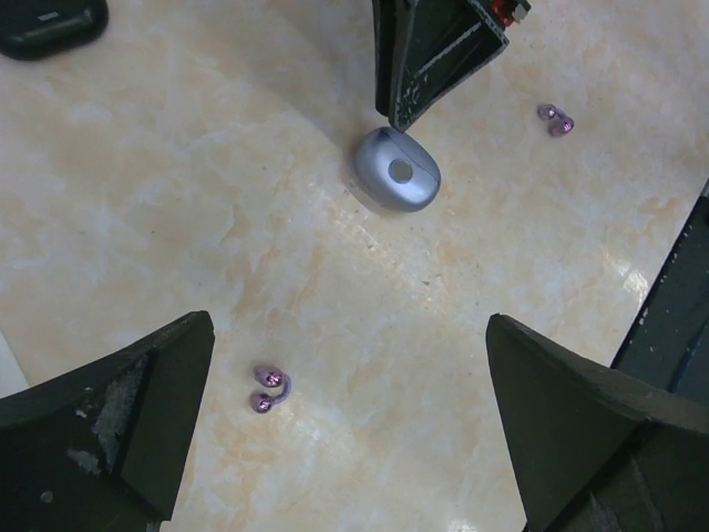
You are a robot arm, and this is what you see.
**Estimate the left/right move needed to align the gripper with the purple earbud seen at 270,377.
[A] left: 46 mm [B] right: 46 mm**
A

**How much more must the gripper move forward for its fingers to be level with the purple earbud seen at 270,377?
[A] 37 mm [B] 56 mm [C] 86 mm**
B

